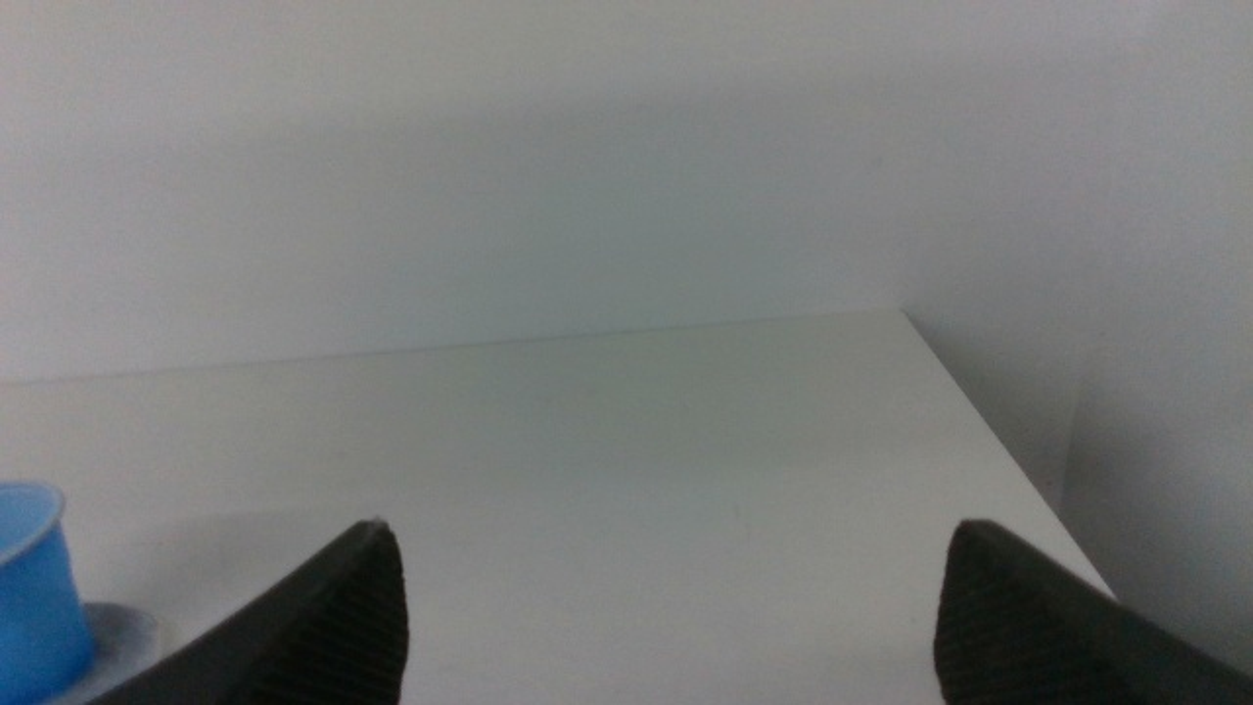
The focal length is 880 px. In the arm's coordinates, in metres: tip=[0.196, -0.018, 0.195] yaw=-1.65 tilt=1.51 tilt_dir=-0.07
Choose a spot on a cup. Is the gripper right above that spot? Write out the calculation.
Cup: pixel (30, 590)
Going straight down, the gripper lands: below the image
Gap right in the image: about -0.247 m
Gap up in the image: about 0.177 m
Image right, in the arm's axes = (cos(yaw), sin(yaw)) = (cos(-1.65), sin(-1.65)) = (-0.079, -0.997)
Image up, in the arm's axes = (-sin(yaw), cos(yaw)) = (0.997, -0.079)
Move = gap right * image right + gap up * image up = -0.247 * (-0.079, -0.997) + 0.177 * (0.997, -0.079) = (0.196, 0.232) m
Target = tip + move = (0.196, -0.018) + (0.196, 0.232) = (0.392, 0.214) m
Length of the move = sqrt(0.196^2 + 0.232^2) = 0.304 m
Lined up (within 0.02 m)? 0.304 >= 0.02, so no
